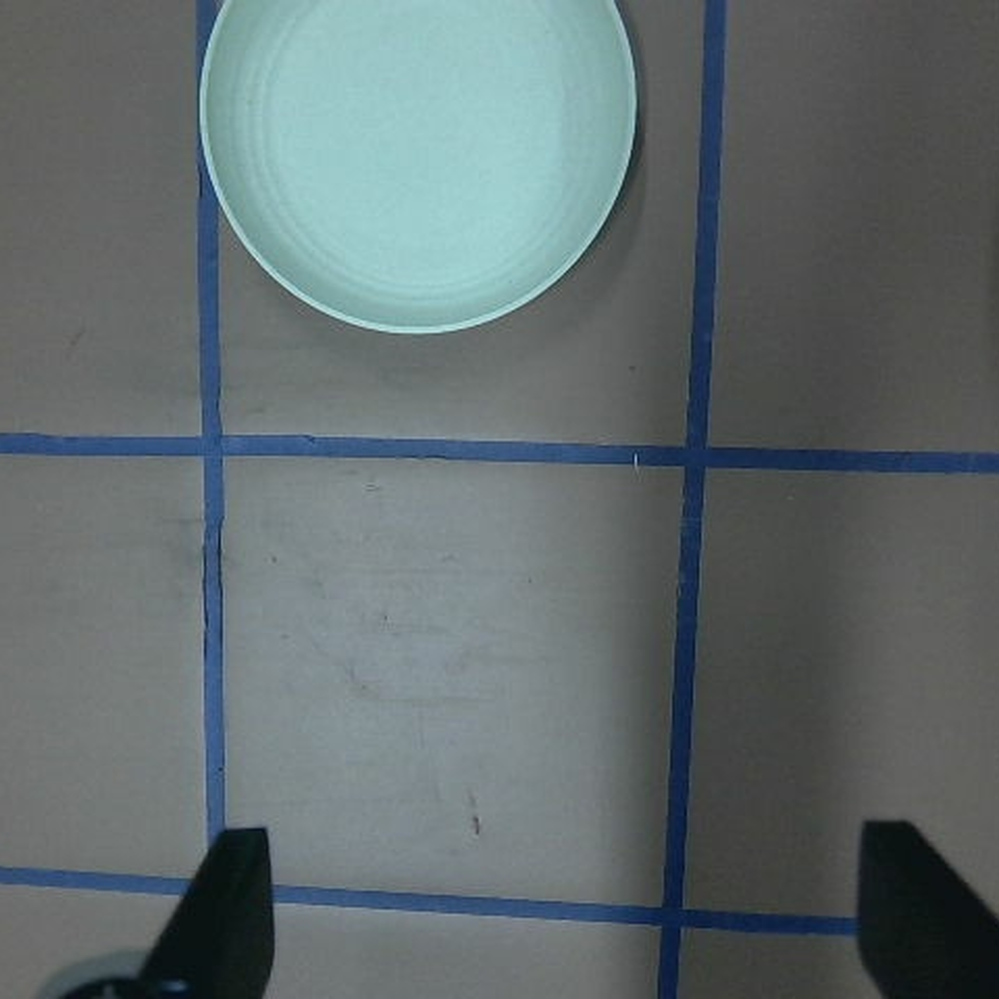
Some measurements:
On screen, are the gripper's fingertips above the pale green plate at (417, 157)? no
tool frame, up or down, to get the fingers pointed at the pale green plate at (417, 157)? up
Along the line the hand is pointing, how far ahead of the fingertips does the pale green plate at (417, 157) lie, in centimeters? around 32.2 centimetres
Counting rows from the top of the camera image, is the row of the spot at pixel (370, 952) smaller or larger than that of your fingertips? larger
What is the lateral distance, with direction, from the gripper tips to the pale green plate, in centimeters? left: 4.5 centimetres
